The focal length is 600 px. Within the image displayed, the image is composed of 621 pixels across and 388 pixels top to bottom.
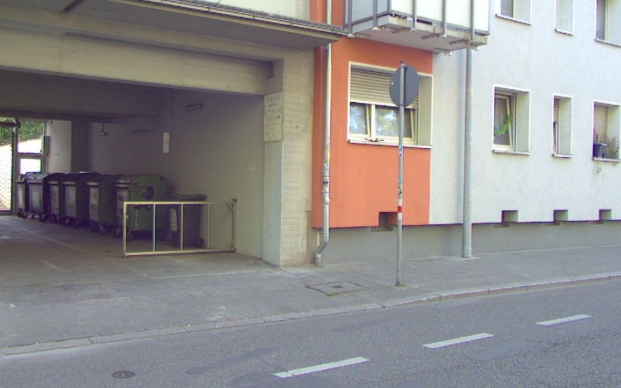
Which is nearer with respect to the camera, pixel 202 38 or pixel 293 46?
pixel 202 38

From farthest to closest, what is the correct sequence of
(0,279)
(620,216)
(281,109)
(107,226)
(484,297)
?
(620,216), (107,226), (281,109), (484,297), (0,279)

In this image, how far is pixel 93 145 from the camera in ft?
57.9

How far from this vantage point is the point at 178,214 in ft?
36.9

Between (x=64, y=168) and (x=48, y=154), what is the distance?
218 centimetres

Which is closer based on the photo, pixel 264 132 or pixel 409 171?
pixel 264 132

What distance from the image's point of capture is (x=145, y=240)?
483 inches

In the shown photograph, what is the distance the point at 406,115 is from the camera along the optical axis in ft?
40.3

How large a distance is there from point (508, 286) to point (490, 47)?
556 centimetres

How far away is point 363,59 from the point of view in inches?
433

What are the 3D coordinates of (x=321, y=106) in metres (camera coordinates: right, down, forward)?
(0.16, -1.42, 10.34)

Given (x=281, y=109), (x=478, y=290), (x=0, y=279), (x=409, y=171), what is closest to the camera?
(x=0, y=279)

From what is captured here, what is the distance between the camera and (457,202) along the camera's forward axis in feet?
41.7

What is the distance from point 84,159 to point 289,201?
10.7 metres

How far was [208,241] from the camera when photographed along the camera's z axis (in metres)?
12.2

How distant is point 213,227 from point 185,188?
3.26 ft

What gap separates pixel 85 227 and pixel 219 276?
23.1ft

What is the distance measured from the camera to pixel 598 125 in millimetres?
16551

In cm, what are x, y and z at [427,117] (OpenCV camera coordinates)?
(220, -142, 1213)

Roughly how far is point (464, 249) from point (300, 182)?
13.1ft

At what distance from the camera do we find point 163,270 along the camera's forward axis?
8.85 meters

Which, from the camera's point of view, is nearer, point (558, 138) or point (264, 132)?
point (264, 132)

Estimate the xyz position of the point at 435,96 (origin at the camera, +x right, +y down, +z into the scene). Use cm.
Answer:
(239, -184, 1225)
